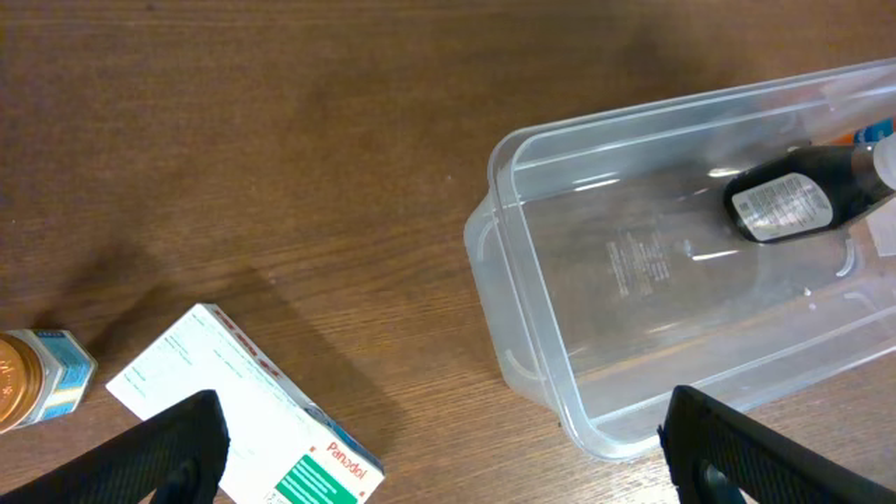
[request] If this photo were mirrored left to right, would the gold lid end up on the right half?
[reply] yes
[request] If a cloth were dragged sideways across the view toward the right, which would be the final one it met, the dark bottle seen at 804,193 or the gold lid?
[reply] the dark bottle
[request] If the gripper swept sideways toward the dark bottle seen at 804,193, which of its sides, right or left, would the gripper reach last, as seen from the camera?
[reply] right
[request] To push the container seen at 48,368 off the farther of the photo's left and right edges, which side of it do I poke, left or right?
[reply] left
